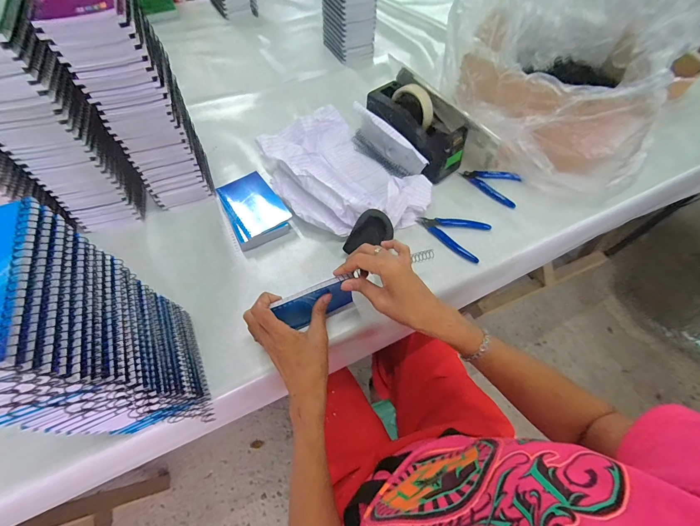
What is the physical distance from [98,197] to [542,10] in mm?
854

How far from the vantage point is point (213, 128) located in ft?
2.193

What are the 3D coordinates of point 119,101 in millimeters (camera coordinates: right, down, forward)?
(-297, -208, 404)

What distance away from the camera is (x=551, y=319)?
1252 mm

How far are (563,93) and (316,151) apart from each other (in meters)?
0.411

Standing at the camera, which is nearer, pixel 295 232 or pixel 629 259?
pixel 295 232

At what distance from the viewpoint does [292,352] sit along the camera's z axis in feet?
1.223

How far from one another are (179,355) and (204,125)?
20.27 inches

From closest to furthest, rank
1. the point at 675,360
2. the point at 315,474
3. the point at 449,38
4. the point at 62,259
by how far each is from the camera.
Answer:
the point at 62,259 < the point at 315,474 < the point at 449,38 < the point at 675,360

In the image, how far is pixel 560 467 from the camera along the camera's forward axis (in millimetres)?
243

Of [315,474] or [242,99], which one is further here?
[242,99]

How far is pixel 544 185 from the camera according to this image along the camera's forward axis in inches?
22.37

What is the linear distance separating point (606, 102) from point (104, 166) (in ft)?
2.403

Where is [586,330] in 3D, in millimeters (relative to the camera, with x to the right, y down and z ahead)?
(902, 258, 1198)

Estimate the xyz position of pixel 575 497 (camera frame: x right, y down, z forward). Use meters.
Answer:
(0.156, 0.163, 0.218)

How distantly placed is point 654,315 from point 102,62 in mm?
1743

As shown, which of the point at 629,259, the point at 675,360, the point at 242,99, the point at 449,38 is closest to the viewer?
the point at 449,38

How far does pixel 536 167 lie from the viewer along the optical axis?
0.550 m

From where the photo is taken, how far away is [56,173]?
43.6 cm

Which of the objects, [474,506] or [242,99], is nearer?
[474,506]

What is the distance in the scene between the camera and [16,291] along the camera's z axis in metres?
0.199

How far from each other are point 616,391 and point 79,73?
5.310 ft

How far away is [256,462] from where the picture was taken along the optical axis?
1024mm
